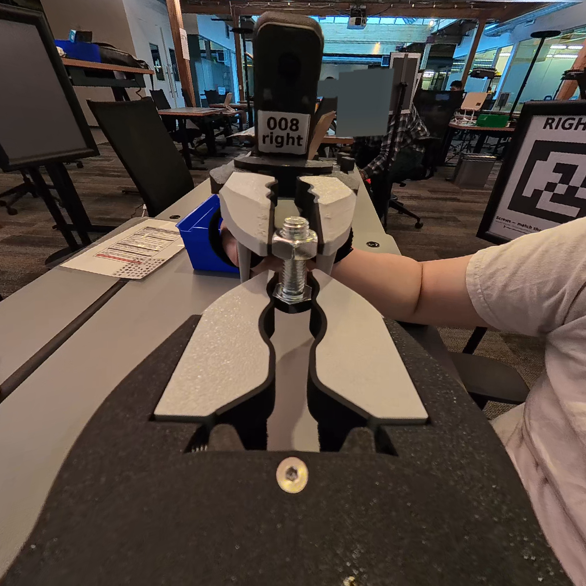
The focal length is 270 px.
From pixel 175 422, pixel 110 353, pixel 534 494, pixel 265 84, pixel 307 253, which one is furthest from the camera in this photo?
pixel 110 353

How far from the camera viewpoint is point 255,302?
0.103 metres

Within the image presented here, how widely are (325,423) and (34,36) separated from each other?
3.496ft

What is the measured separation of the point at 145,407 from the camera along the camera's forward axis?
0.213 feet

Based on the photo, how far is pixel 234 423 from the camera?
68 mm

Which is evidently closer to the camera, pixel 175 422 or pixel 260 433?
pixel 175 422

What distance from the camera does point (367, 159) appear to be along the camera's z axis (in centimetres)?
196.4

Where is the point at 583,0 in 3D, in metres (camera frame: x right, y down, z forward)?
(4.345, -4.395, 3.867)

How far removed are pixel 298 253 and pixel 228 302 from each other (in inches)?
1.29

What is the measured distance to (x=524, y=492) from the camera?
5.2 cm

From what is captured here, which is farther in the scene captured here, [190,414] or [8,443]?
[8,443]

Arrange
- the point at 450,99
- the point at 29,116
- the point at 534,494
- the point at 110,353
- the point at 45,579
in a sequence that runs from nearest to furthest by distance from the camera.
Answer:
the point at 45,579 → the point at 534,494 → the point at 110,353 → the point at 29,116 → the point at 450,99

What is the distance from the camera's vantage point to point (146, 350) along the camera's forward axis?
0.392 m

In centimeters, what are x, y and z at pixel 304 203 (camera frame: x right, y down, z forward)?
(0.6, -5.3, 15.5)

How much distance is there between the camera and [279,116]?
19.3cm

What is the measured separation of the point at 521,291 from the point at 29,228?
333.1 centimetres

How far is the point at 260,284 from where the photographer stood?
112mm

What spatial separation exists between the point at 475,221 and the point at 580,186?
8.320ft

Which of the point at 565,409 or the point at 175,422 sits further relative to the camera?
the point at 565,409

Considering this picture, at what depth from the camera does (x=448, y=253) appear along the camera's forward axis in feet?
6.930

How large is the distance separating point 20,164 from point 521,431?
112.8 centimetres

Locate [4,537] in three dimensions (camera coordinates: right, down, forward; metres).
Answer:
(-0.244, 0.206, 0.229)

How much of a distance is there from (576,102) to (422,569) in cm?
79.0
